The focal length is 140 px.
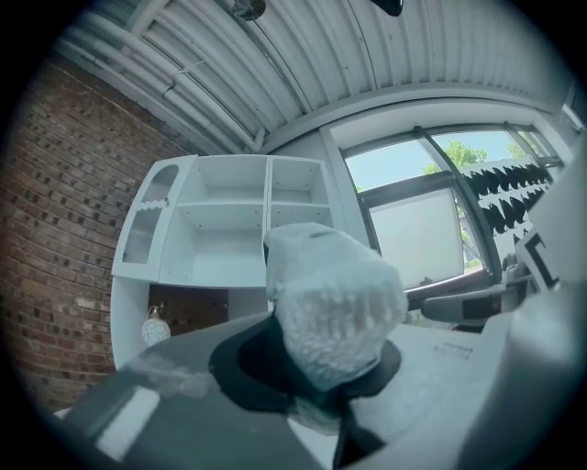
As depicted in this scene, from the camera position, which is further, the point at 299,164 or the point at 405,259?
the point at 405,259

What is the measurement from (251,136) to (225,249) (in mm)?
1412

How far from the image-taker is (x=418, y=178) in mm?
834

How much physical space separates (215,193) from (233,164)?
9.55 inches

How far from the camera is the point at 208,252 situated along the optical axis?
0.647m

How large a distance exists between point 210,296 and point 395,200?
1656 millimetres

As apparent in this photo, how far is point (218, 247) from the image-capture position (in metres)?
0.667

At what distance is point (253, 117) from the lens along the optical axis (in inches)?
46.51

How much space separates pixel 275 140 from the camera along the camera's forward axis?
1277 mm

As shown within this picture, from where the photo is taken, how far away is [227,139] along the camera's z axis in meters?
1.035

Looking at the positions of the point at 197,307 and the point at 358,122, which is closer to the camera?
the point at 197,307

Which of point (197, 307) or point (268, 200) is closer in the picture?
point (268, 200)

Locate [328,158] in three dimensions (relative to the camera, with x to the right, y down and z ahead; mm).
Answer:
(248, -622, 986)

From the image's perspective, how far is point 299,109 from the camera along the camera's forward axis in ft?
3.773

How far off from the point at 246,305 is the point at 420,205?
1.605 metres

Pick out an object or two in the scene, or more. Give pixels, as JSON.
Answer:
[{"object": "pack", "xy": [341, 303]}]

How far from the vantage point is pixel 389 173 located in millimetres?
1080

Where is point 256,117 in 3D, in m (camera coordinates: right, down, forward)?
(-0.437, -1.287, 1.185)
